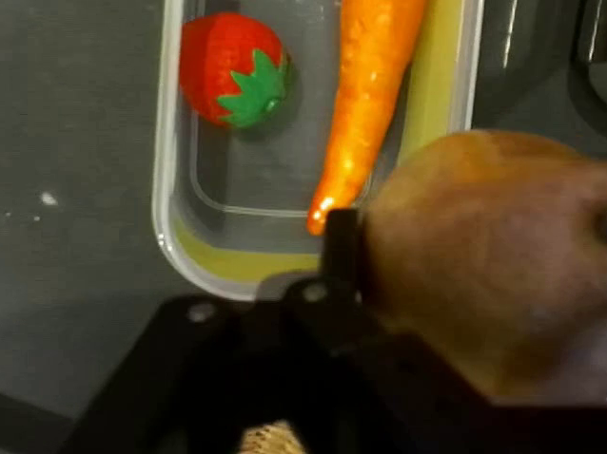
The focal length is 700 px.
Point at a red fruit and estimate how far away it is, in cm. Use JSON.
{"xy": [215, 57], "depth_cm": 25.5}
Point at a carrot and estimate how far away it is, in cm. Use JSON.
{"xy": [380, 12], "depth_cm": 28.0}
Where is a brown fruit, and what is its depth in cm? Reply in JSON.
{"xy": [505, 308], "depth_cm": 12.4}
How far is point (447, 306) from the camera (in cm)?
12.9
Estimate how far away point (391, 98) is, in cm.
29.2
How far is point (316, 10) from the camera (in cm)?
31.0
